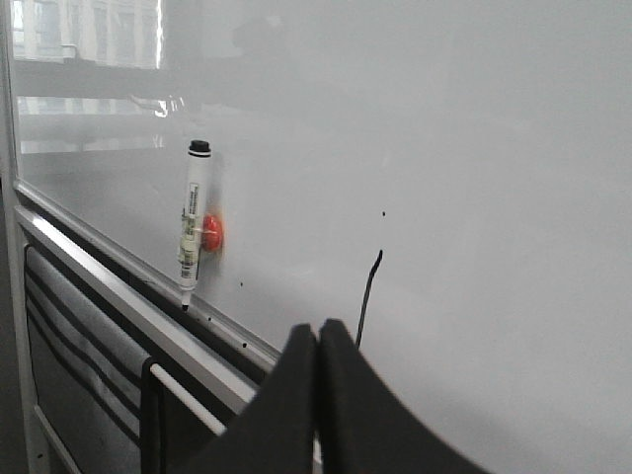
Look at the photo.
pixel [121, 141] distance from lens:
0.481 meters
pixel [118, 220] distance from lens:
0.517 meters
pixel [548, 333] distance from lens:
0.213 meters
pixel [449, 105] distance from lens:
0.229 meters
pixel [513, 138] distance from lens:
0.210 meters
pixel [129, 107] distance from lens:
0.459 meters
